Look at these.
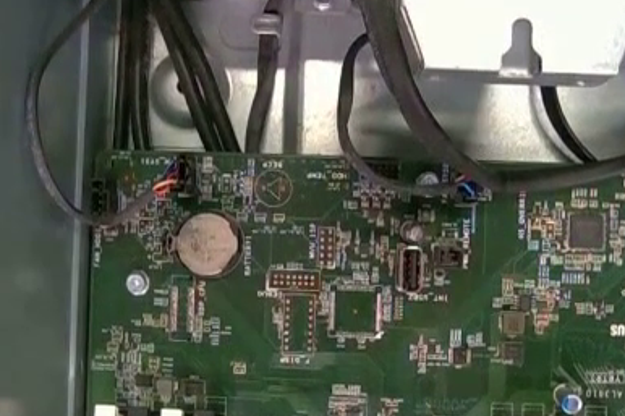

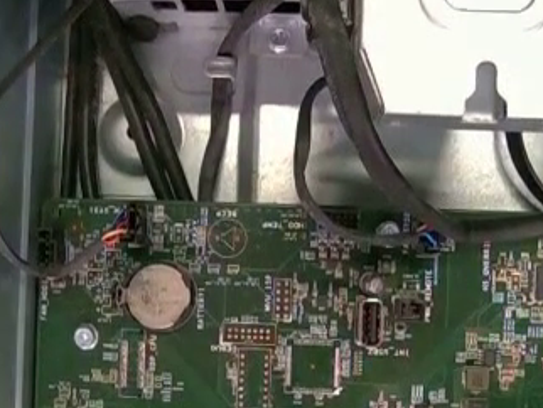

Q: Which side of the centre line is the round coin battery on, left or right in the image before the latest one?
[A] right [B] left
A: B
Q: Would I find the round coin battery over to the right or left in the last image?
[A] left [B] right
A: A
